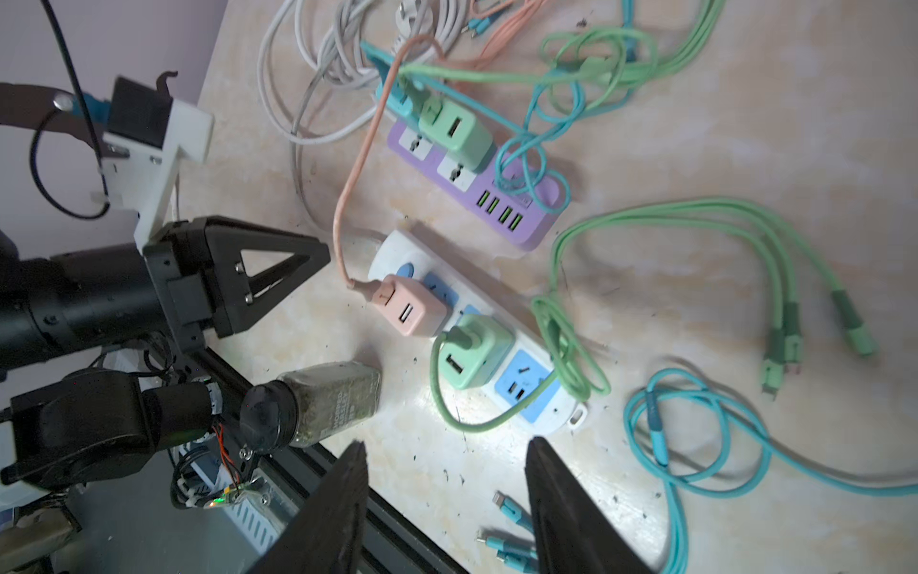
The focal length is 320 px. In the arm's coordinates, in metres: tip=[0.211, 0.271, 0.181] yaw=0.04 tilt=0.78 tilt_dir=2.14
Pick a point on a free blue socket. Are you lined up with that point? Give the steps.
Free blue socket: at (521, 383)
Going straight down, the gripper lands at: (525, 394)
Offset right in the image ≈ -0.009 m
Offset up in the image ≈ 0.002 m
Image right, in the arm's axes = (cos(yaw), sin(yaw)) = (cos(0.04), sin(0.04)) = (0.999, 0.040)
Image up, in the arm's axes = (-sin(yaw), cos(yaw)) = (-0.040, 0.999)
Move = offset right * image right + offset up * image up = -0.009 * (0.999, 0.040) + 0.002 * (-0.040, 0.999) = (-0.009, 0.002) m
New position = tip + move = (0.211, 0.271) + (-0.009, 0.002) = (0.202, 0.273) m
Distance to move = sqrt((-0.009)^2 + 0.002^2) = 0.009 m
Lined up (within 0.02 m)? 0.009 < 0.02, so yes
